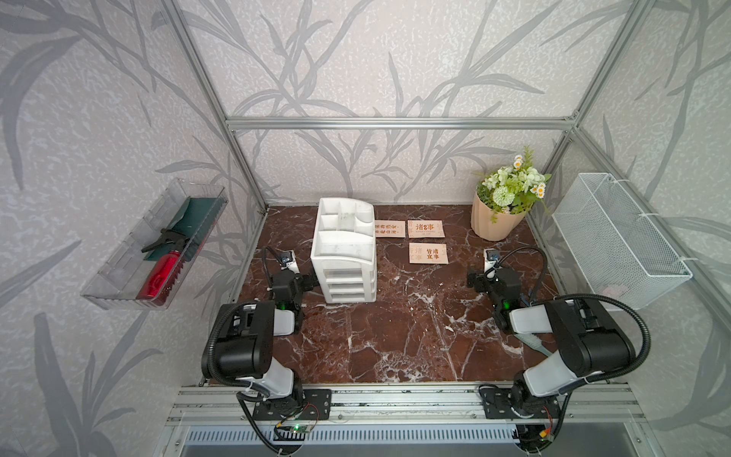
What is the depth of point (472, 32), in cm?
78.1
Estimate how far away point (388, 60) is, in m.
0.836
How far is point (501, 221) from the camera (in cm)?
97.5
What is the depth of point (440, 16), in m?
0.753
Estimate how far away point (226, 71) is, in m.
0.849
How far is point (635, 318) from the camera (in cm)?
45.2
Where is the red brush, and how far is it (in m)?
(161, 281), 0.591 m
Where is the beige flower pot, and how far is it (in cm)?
(483, 226), 103.9 cm
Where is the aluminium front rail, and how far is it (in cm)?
(443, 405), 76.3 cm
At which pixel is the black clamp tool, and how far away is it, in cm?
(180, 240), 66.7 cm
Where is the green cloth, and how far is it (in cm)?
(193, 220), 75.2 cm
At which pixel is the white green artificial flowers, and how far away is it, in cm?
(514, 189), 84.2 cm
